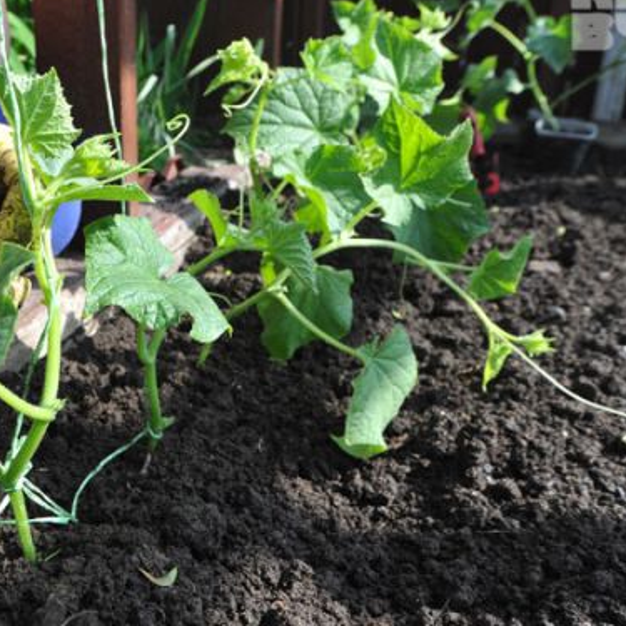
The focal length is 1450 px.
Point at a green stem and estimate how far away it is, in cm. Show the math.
Position in the image: (47, 393)
Opposite edges: (24, 553), (47, 229)
Apparent size = sqrt((47 - 24)^2 + (553 - 229)^2) = 325 px
Actual size ≈ 21.7 cm
Distance = focal length * actual size / apparent size = 1450 * 21.7 / 325 = 96.8 cm
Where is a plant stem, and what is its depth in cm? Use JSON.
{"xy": [496, 329], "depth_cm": 122.3}
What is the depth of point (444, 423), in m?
1.264
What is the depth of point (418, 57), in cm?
139.2
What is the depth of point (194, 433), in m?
1.214
